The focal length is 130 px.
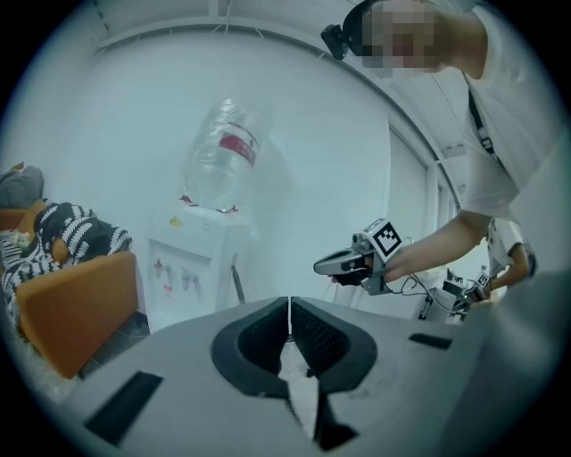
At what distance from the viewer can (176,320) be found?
1.106 ft

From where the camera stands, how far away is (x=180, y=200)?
409mm

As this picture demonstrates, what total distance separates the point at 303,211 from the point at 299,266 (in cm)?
35.5

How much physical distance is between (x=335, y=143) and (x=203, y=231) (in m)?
1.038

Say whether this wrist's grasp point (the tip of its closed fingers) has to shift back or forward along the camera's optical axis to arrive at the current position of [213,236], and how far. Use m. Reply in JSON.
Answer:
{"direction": "forward", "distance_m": 0.218}

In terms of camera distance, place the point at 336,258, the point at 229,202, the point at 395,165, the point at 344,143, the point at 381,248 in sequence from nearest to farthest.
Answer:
1. the point at 381,248
2. the point at 336,258
3. the point at 229,202
4. the point at 344,143
5. the point at 395,165

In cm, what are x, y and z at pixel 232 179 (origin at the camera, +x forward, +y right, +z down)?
(43.4, -19.1, -16.5)

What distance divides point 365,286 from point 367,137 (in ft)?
4.360

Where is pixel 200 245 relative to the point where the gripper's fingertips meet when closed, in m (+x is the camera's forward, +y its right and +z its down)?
(0.215, -0.243, -0.003)

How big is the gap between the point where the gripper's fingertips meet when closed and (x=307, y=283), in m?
0.855

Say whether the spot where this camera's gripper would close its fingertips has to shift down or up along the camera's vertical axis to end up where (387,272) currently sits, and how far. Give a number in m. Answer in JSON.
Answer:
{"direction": "down", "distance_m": 0.045}

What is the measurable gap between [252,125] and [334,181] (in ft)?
2.181

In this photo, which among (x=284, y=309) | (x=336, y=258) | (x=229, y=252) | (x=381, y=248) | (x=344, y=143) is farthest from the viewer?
(x=344, y=143)

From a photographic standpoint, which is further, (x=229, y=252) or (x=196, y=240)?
(x=229, y=252)

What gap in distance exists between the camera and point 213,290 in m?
0.326

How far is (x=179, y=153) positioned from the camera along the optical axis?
1.958 ft

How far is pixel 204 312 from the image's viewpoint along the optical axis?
1.163 feet

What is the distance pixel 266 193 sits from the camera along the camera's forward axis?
76.7 cm

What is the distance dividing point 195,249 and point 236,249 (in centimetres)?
15.2

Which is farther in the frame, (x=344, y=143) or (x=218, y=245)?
(x=344, y=143)

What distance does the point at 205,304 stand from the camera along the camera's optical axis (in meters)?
0.357

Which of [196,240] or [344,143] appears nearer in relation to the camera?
[196,240]

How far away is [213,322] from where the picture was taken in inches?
2.46

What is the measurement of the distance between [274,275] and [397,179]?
1.828 meters

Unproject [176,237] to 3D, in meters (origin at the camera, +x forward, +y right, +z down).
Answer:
(0.321, -0.318, 0.030)

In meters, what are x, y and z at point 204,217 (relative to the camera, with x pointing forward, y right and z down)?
(0.329, -0.223, -0.027)

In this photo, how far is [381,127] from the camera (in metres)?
1.072
